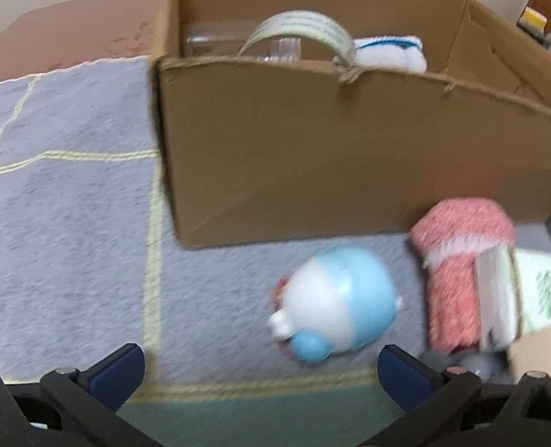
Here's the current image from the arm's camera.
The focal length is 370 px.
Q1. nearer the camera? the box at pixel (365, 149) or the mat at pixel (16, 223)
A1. box

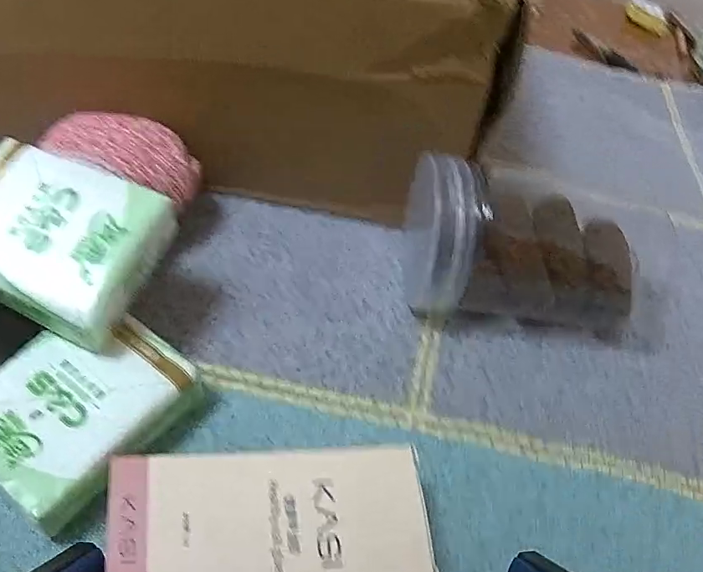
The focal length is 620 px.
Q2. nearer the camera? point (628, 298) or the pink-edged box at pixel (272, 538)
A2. pink-edged box at pixel (272, 538)

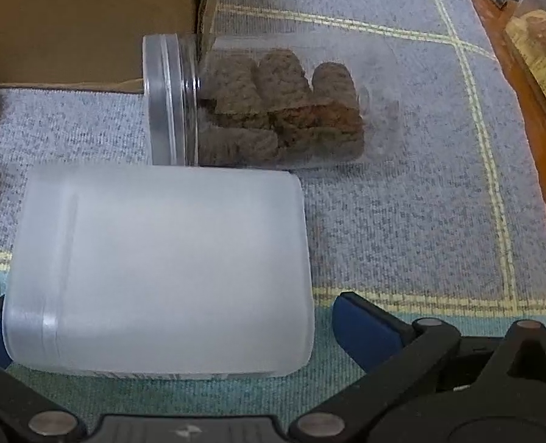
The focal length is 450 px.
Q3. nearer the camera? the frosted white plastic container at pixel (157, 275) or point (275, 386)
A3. frosted white plastic container at pixel (157, 275)

